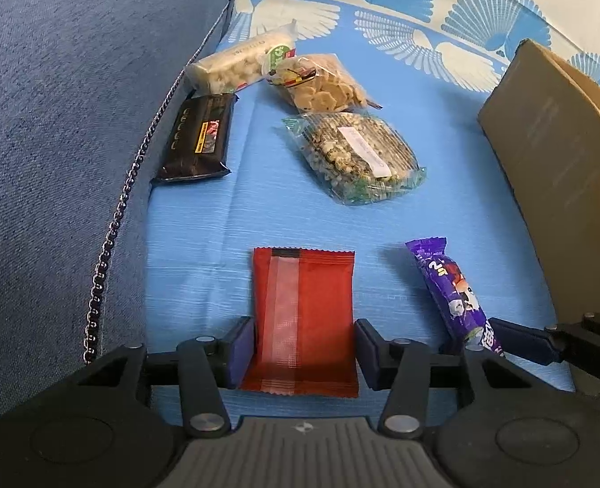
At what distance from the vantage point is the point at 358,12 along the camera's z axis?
43.4cm

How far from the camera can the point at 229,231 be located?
20.3cm

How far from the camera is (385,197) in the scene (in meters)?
0.236

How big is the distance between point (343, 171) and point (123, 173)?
13.6 cm

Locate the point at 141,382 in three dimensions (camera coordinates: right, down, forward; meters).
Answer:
(-0.042, 0.036, 0.074)

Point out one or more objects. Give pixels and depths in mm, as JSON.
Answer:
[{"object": "open cardboard box", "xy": [560, 170], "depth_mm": 218}, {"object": "granola pack", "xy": [355, 153], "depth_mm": 221}, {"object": "black bar", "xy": [197, 141], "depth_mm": 224}, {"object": "red snack packet", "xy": [302, 304], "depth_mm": 157}, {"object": "blue cloth", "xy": [270, 215], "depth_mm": 216}, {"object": "purple packet", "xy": [449, 286], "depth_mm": 174}]

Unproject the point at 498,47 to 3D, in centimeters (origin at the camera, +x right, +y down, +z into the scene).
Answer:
(37.4, -37.5, 46.0)

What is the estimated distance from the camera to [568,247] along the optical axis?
0.207m

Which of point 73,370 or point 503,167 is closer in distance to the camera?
point 73,370

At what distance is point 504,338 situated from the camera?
0.523ft

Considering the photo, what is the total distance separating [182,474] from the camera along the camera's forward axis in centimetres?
4.4

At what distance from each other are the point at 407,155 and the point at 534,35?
0.545m

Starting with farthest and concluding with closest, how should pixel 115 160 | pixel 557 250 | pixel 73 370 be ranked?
pixel 557 250 → pixel 115 160 → pixel 73 370

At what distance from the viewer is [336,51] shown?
38.6 cm

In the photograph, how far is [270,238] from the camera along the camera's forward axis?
0.205 m

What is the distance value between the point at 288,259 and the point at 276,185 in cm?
7.9

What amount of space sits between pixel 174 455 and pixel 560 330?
0.182 metres

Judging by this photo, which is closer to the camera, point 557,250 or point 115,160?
point 115,160
